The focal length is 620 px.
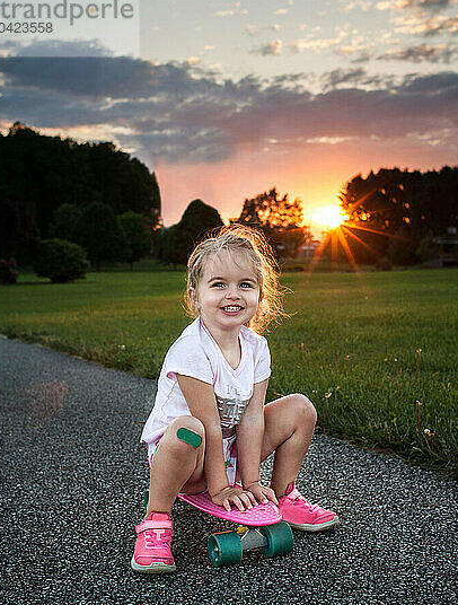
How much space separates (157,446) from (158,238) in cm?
5957

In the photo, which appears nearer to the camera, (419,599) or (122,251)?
(419,599)

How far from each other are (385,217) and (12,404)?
56.1m

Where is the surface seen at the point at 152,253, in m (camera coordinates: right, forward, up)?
(-7.29, 59.48, 4.69)

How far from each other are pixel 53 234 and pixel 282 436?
1982 inches

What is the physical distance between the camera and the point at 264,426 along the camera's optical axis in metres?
2.79

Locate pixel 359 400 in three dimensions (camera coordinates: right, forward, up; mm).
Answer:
(961, 4576, -720)

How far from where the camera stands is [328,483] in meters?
3.29

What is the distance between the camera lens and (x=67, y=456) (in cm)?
381

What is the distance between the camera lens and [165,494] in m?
2.53

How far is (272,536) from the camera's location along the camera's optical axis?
2.45 m

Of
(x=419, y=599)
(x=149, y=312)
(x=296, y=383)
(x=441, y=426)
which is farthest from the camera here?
(x=149, y=312)

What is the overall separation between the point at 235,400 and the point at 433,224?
5644 centimetres

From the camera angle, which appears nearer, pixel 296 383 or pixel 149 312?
pixel 296 383

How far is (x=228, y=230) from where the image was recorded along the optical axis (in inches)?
115

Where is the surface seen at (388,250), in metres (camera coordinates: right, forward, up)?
(12.48, 48.71, 4.10)

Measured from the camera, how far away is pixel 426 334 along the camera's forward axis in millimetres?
8603

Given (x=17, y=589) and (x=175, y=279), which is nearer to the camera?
(x=17, y=589)

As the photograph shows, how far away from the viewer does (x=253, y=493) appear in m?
2.58

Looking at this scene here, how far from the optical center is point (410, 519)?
9.15 feet

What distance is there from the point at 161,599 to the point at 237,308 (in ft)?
3.82

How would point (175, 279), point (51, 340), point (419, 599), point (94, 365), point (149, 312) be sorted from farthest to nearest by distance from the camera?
point (175, 279) → point (149, 312) → point (51, 340) → point (94, 365) → point (419, 599)

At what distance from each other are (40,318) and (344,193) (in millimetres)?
54229
